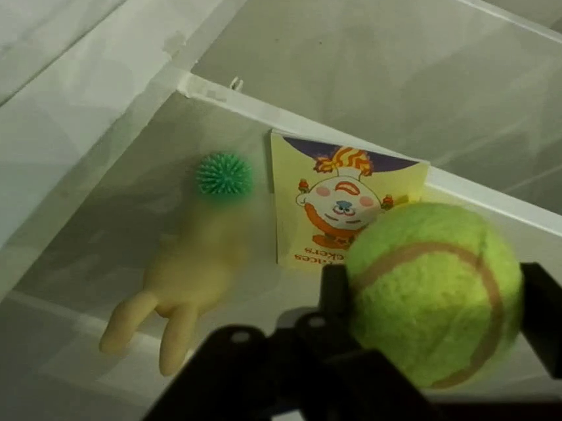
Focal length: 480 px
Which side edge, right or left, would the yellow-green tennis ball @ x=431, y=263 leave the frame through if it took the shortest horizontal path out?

Right.

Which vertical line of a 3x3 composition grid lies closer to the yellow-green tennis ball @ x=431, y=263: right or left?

Right.

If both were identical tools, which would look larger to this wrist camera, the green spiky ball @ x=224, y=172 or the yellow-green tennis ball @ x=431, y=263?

The yellow-green tennis ball.

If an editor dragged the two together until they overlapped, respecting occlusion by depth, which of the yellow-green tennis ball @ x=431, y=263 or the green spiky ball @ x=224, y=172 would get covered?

The green spiky ball.

